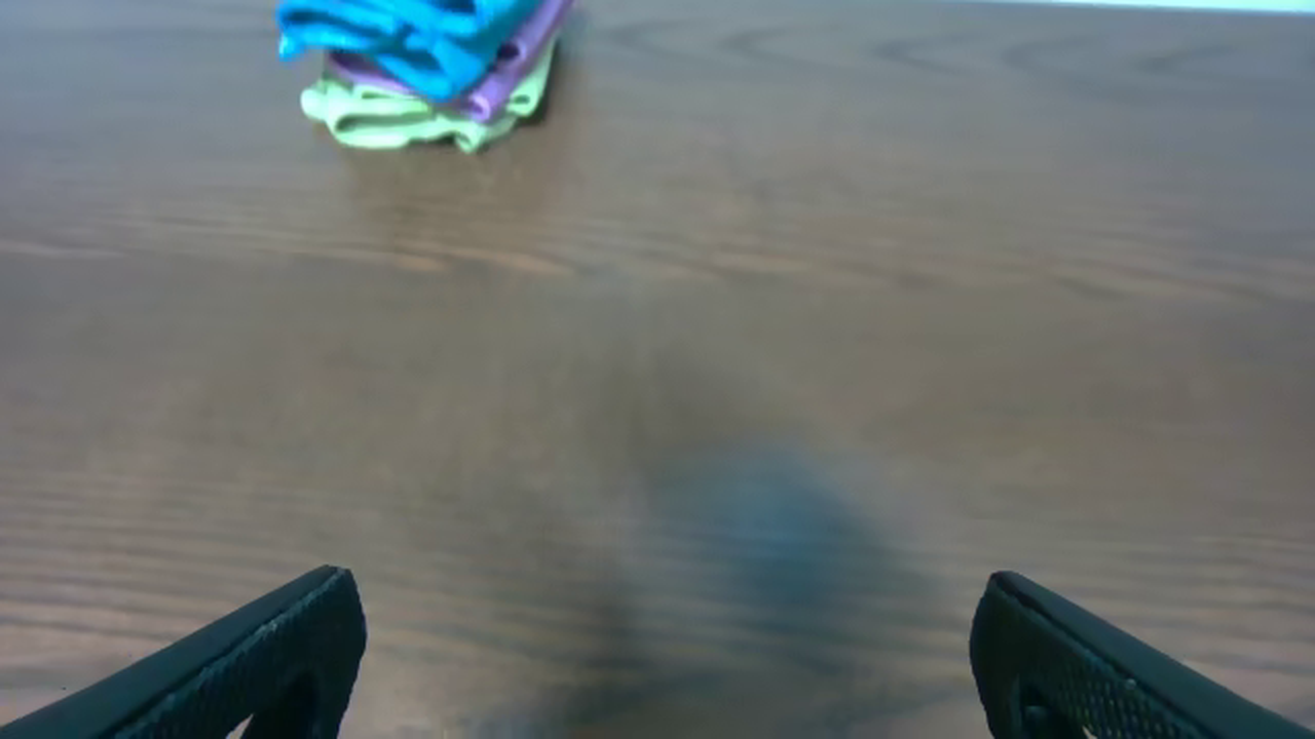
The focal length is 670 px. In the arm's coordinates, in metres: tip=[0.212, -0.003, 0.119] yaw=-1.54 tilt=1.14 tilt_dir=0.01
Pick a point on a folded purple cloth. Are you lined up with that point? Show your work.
Folded purple cloth: pixel (514, 50)
Going straight down, the gripper lands: below the picture
Gap right in the picture ≈ -0.079 m
Gap up in the picture ≈ 0.339 m
Picture right, in the arm's axes = (cos(yaw), sin(yaw)) = (cos(-1.54), sin(-1.54)) = (0.031, -1.000)
Picture up, in the arm's axes = (-sin(yaw), cos(yaw)) = (1.000, 0.031)
Move = gap right × picture right + gap up × picture up = -0.079 × (0.031, -1.000) + 0.339 × (1.000, 0.031) = (0.337, 0.090) m
New position = tip + move = (0.212, -0.003) + (0.337, 0.090) = (0.549, 0.087) m
Distance to move = √(0.337² + 0.090²) = 0.349 m
Lined up (within 0.02 m)? 0.349 ≥ 0.02, so no
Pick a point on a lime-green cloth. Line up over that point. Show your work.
Lime-green cloth: pixel (411, 120)
Going straight down, the gripper lands: below the picture
Gap right in the picture ≈ -0.135 m
Gap up in the picture ≈ 0.308 m
Picture right, in the arm's axes = (cos(yaw), sin(yaw)) = (cos(-1.54), sin(-1.54)) = (0.031, -1.000)
Picture up, in the arm's axes = (-sin(yaw), cos(yaw)) = (1.000, 0.031)
Move = gap right × picture right + gap up × picture up = -0.135 × (0.031, -1.000) + 0.308 × (1.000, 0.031) = (0.304, 0.145) m
New position = tip + move = (0.212, -0.003) + (0.304, 0.145) = (0.516, 0.142) m
Distance to move = √(0.304² + 0.145²) = 0.337 m
Lined up to begin with (within 0.02 m)? 0.337 ≥ 0.02, so no
